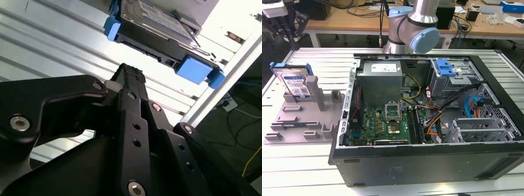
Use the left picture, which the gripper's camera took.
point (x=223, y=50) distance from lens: 37.3 cm
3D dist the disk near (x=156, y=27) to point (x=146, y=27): 1.8 cm
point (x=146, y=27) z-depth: 19.5 cm
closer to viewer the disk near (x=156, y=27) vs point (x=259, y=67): The disk near (x=156, y=27)
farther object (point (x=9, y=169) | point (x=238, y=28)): Point (x=238, y=28)
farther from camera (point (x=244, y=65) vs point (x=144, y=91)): Point (x=244, y=65)
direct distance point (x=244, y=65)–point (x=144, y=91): 31.0 cm
